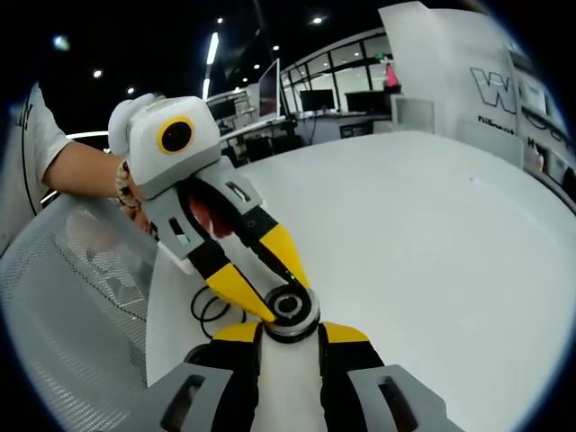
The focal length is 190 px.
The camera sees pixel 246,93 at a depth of 408.4 cm.
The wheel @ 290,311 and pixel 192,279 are 12.9 cm apart.
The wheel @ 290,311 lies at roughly 11.9 cm from the camera.
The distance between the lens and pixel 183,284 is 18.2 cm.
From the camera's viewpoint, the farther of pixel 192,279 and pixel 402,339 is pixel 192,279.
